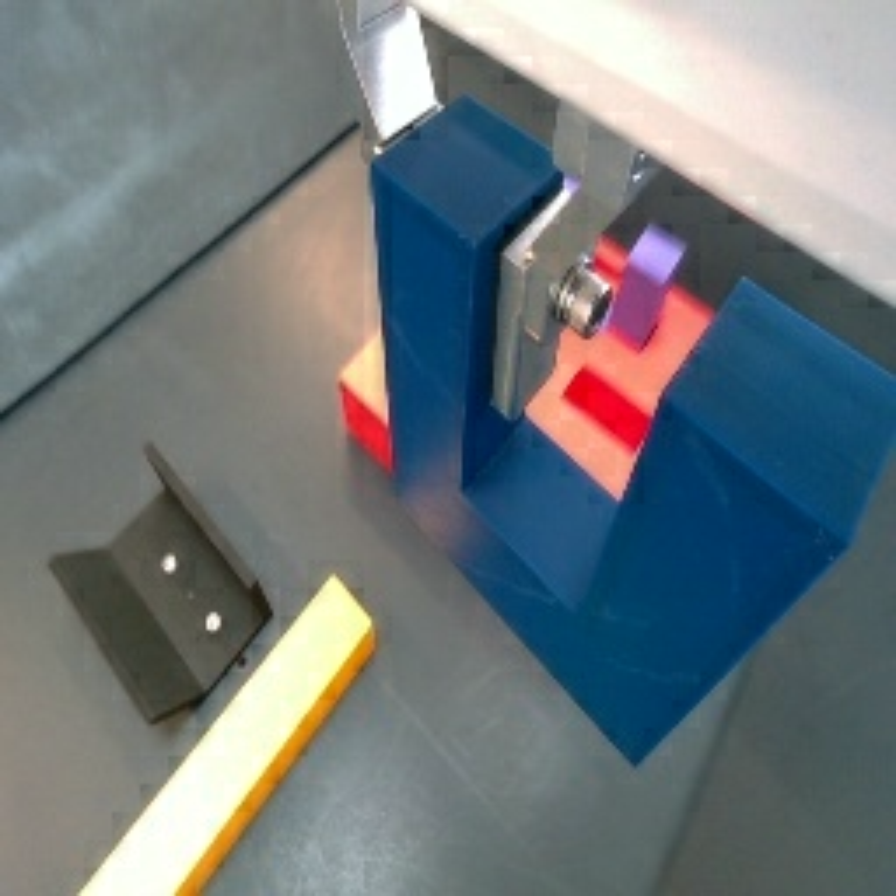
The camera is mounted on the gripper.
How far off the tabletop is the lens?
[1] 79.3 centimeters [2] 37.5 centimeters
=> [2] 37.5 centimeters
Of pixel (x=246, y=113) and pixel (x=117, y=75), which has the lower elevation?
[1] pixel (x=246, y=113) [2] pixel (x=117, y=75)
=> [1] pixel (x=246, y=113)
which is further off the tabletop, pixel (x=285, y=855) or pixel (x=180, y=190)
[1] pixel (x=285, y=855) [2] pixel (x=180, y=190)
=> [2] pixel (x=180, y=190)
